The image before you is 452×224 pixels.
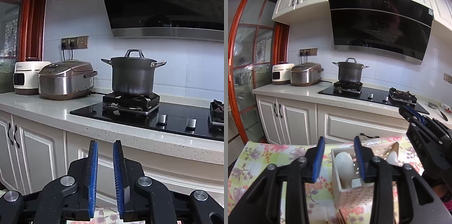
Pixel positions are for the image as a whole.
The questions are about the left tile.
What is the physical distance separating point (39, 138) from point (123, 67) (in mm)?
472

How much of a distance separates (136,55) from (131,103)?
306 mm

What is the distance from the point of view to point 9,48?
1.266m

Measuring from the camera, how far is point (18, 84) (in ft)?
3.484

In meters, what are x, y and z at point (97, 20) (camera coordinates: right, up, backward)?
(-0.093, 0.626, -1.123)

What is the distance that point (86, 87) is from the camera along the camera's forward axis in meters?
1.048

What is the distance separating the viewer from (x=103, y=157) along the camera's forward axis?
0.598 metres

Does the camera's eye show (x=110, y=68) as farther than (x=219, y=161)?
Yes

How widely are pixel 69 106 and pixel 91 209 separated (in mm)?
777

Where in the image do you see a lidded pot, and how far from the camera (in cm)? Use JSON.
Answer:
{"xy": [133, 78], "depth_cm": 72.2}

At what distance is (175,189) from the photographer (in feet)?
1.627

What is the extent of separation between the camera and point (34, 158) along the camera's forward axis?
0.811 m

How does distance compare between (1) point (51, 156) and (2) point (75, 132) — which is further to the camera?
(1) point (51, 156)

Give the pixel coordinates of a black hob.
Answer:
(184, 123)

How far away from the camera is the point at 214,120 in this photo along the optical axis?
0.594m

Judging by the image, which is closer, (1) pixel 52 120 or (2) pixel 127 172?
(2) pixel 127 172

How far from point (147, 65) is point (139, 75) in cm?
5.3

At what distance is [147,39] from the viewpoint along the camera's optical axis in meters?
1.001

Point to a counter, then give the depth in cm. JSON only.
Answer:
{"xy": [44, 108], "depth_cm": 77.1}

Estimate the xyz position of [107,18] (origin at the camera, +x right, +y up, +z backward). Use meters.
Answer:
(-0.023, 0.623, -1.086)
